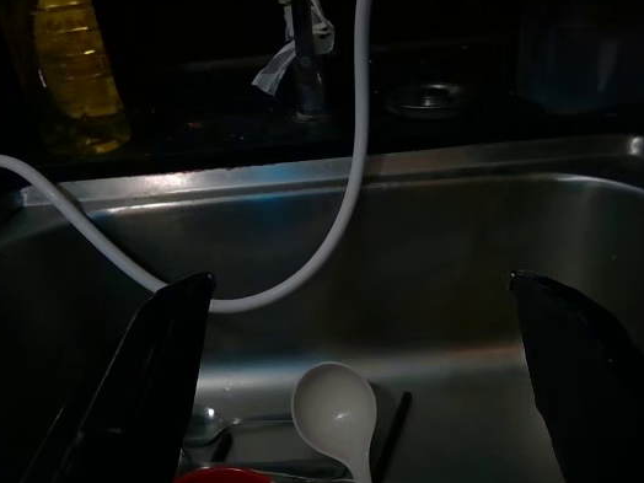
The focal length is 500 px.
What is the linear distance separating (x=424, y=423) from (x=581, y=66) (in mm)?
314

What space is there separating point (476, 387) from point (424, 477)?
95 mm

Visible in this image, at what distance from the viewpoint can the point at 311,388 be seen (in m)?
0.432

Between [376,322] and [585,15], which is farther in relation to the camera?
[376,322]

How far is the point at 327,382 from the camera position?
43.3 centimetres

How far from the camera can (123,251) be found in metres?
0.408

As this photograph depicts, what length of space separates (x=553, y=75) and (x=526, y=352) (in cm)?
35.5

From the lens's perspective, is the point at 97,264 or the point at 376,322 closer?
the point at 97,264

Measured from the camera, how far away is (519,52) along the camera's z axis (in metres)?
0.421

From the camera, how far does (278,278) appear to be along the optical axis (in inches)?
16.91

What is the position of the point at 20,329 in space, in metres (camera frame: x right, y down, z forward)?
(-0.223, 0.065, 0.373)

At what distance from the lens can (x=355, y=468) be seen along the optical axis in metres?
0.394

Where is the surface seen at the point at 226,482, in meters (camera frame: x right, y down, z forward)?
(-0.063, 0.159, 0.340)

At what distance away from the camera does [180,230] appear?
0.405 metres

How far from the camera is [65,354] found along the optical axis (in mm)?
409

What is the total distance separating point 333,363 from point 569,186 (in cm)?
23.2

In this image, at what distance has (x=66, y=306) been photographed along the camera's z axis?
0.397 metres

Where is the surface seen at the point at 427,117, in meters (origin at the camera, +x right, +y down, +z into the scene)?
(0.086, -0.102, 0.407)

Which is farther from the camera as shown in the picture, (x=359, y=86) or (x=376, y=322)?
(x=376, y=322)

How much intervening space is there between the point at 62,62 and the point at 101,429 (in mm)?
419

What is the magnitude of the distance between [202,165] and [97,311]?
147 millimetres
